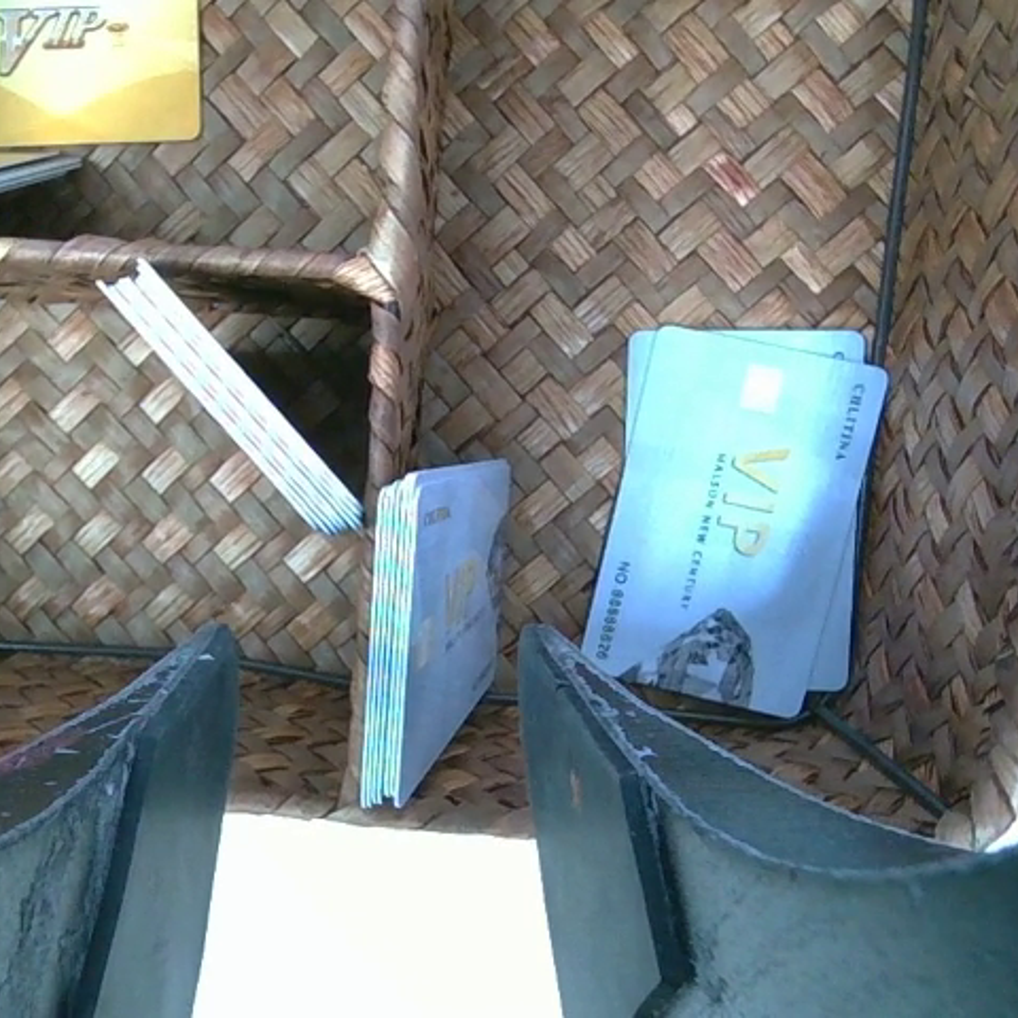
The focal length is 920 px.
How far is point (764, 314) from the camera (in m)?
0.22
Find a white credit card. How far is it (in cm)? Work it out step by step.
Position in the image: (760, 412)
Edge pixels: (694, 693), (770, 343)
Apparent size = √((770 - 694)² + (693 - 343)²) = 358 px
Physical size ≈ 8.4 cm
Distance from the camera = focal length · physical size / apparent size = 920 · 8.4 / 358 = 21.6 cm
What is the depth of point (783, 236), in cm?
21.5
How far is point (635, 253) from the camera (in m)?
0.22
